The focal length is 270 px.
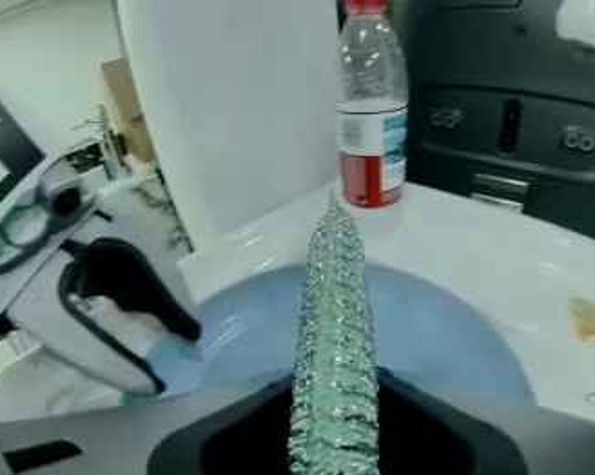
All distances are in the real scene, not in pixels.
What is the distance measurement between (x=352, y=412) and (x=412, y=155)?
540mm

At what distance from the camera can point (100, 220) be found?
0.173 metres

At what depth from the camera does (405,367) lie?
17.3 centimetres

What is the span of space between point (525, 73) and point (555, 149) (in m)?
0.134

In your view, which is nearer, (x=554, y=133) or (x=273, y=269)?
(x=273, y=269)

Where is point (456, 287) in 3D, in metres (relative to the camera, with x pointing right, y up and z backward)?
(0.131, -0.043, -0.203)

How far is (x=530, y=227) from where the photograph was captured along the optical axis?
210 mm

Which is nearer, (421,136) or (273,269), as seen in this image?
(273,269)

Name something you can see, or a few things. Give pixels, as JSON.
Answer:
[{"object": "scrubber", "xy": [336, 350]}]

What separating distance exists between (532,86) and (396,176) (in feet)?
1.060

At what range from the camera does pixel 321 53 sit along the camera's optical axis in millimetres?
334

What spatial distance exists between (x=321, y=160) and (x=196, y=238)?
0.851 feet

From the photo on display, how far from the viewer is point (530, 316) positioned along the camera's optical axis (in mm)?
162

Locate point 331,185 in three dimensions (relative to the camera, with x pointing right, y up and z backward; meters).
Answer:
(0.045, 0.070, -0.365)

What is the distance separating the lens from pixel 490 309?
179mm

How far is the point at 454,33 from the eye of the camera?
1.120ft

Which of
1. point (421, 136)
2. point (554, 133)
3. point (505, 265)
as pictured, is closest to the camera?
point (505, 265)

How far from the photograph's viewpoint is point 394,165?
23.5 centimetres
